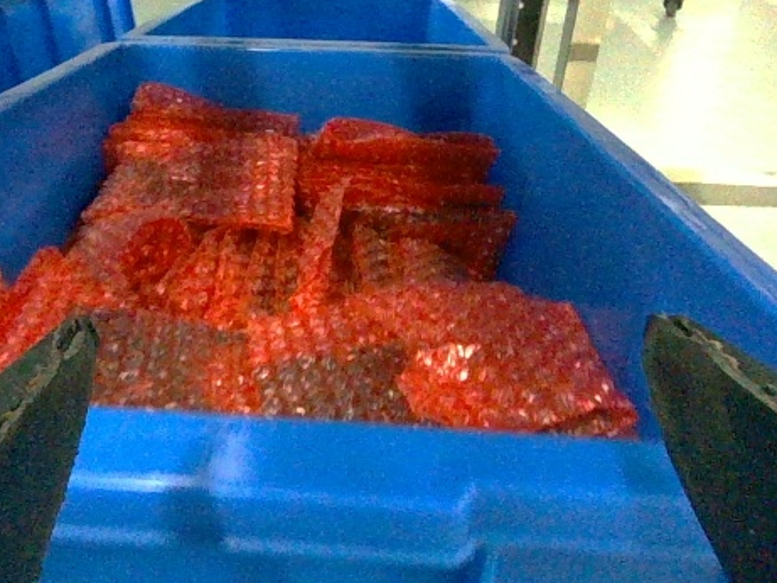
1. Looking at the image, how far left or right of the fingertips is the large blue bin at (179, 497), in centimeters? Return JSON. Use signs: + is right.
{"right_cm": -3.4}
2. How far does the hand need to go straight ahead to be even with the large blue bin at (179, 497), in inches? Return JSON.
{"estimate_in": 0.4}
